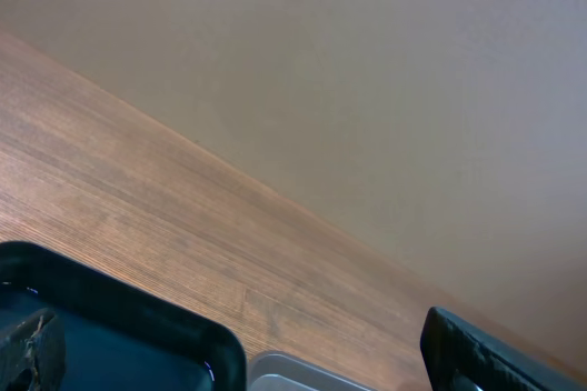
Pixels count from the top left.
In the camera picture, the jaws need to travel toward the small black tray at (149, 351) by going down.
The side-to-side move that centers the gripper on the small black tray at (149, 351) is 2.7 in to the left.
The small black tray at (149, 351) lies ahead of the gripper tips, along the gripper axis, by 4.7 in.
